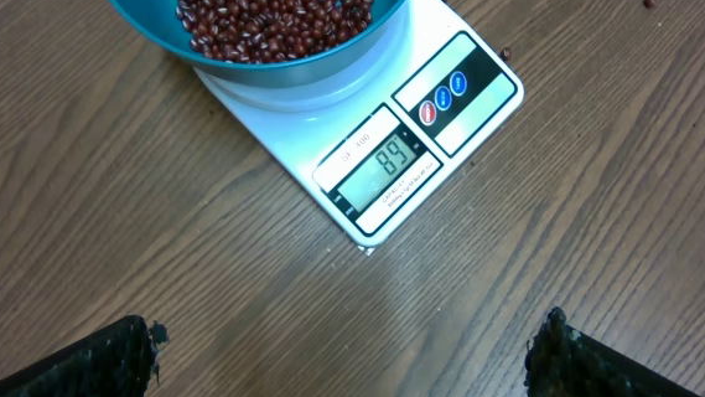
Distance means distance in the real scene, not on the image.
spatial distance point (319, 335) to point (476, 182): 0.144 metres
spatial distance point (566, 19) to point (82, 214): 0.365 metres
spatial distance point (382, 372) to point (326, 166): 0.134 metres
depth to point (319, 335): 0.255 metres
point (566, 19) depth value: 0.289 metres
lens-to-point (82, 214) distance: 0.266 metres
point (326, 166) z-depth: 0.252 metres
